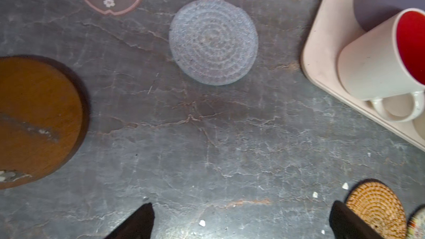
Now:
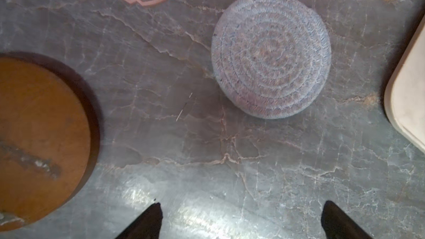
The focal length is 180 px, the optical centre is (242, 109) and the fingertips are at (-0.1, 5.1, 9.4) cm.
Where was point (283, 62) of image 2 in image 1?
[223, 44]
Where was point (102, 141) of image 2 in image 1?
[91, 114]
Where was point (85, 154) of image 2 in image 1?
[78, 121]
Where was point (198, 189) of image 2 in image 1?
[170, 143]
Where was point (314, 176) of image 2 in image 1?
[260, 124]
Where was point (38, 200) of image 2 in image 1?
[42, 158]
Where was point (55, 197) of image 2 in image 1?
[56, 156]
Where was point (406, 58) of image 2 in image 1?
[309, 33]
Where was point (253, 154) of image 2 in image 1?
[210, 113]
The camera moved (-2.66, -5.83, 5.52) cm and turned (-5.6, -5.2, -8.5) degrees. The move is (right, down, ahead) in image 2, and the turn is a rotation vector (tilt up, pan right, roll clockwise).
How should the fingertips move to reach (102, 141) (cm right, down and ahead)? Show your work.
Same point in image 1: (91, 114)
Lens distortion: small
Corrected for the turn = (91, 114) rotated by (5.6, 5.2, 8.5) degrees = (118, 77)
Parallax in y = 77 − 141 = -64 px
Pixels from centre = 77 − 109 = -32 px
Depth = (focal length × move down − pixels from centre × move ahead) ÷ parallax = (180 × (-5.83) − (-32) × 5.52) ÷ (-64) = (-1049.4 − (-176.64)) ÷ (-64) = -872.76 ÷ (-64) = 13.6 cm
Right of the camera ≈ -10.6 cm
Down from the camera ≈ 2.2 cm
Offset = (right, down, depth) − fingertips = (-10.6, 2.2, 13.6) − (-0.1, 5.1, 9.4) = (-10.5, -2.9, 4.2) cm
Would the fingertips close on that exact spot? no
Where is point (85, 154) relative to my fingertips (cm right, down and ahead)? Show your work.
Same point in image 1: (78, 121)
Lens distortion: small
Corrected for the turn = (78, 121) rotated by (5.6, 5.2, 8.5) degrees = (106, 82)
Parallax in y = 82 − 154 = -72 px
Pixels from centre = 82 − 109 = -27 px
Depth = (focal length × move down − pixels from centre × move ahead) ÷ parallax = (180 × (-5.83) − (-27) × 5.52) ÷ (-72) = (-1049.4 − (-149.04)) ÷ (-72) = -900.36 ÷ (-72) = 12.5 cm
Right of the camera ≈ -10.9 cm
Down from the camera ≈ 2.9 cm
Offset = (right, down, depth) − fingertips = (-10.9, 2.9, 12.5) − (-0.1, 5.1, 9.4) = (-10.8, -2.2, 3.1) cm
Would the fingertips close on that exact spot? no
